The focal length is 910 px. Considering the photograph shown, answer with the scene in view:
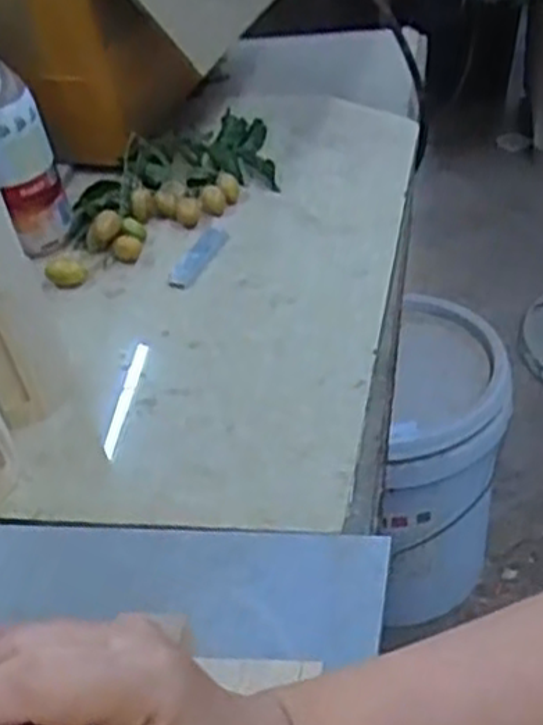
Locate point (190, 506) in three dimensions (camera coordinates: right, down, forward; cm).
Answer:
(-4.9, 8.8, 55.4)

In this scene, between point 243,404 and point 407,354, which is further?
point 407,354

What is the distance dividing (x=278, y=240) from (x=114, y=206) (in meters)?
0.144

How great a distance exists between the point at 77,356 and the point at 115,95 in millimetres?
291

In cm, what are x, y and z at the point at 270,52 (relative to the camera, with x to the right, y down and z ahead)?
(0.1, -36.2, 112.2)

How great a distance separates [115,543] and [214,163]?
0.410 m

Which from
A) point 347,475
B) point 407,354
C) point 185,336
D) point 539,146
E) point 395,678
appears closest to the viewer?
point 395,678

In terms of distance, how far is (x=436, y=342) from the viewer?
3.900ft

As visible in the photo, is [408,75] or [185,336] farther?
[408,75]

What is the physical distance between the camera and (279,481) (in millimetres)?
554

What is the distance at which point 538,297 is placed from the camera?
1.783m

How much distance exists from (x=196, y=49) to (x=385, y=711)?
772mm

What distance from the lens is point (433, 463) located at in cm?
102.2

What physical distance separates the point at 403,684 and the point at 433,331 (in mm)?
915

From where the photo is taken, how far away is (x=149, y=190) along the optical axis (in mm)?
815

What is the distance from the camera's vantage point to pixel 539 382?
5.095 feet

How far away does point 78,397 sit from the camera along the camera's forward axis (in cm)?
64.3

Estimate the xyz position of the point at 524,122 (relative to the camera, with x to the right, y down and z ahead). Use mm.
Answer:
(567, -533, 2065)

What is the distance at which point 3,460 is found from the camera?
58.0 cm

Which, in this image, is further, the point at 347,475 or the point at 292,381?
the point at 292,381

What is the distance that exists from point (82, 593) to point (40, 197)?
381 millimetres

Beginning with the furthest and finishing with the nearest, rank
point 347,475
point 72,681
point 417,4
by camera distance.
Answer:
point 417,4 > point 347,475 > point 72,681

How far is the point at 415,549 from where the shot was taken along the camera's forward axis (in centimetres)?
111.6
